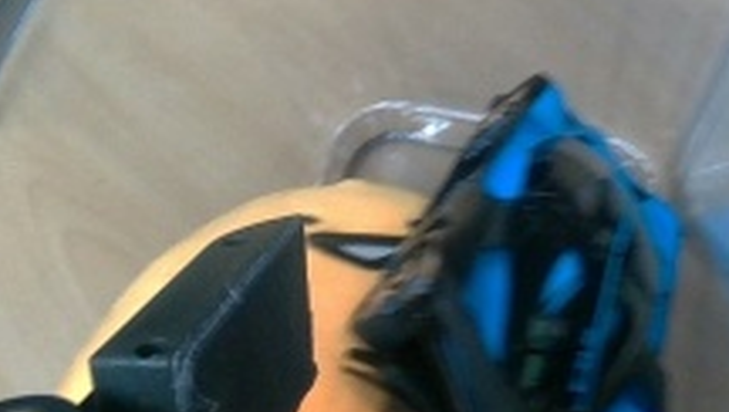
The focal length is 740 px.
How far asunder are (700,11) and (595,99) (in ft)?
0.186

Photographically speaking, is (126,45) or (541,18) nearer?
(541,18)

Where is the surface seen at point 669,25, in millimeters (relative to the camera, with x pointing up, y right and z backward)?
(70, 118, -270)

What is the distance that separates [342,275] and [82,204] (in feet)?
0.575

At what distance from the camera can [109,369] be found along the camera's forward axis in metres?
0.069

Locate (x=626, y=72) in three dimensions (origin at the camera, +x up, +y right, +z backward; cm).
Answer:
(5.1, 9.9, -26.6)

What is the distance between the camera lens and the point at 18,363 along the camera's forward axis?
27.7 centimetres

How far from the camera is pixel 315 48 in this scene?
0.303m

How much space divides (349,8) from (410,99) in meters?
0.052

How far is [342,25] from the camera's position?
0.999 ft

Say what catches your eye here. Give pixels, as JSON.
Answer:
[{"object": "blue-and-black gadget", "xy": [541, 319]}, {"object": "clear storage bin", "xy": [113, 82]}]

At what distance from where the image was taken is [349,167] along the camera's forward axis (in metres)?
0.277

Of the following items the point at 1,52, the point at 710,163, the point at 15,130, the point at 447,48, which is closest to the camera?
the point at 1,52

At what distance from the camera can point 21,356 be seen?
278 mm

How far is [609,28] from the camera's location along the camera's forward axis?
10.85 inches

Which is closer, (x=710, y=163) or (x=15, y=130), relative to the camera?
(x=710, y=163)

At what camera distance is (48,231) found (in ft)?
0.974

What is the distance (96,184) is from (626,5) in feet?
0.709
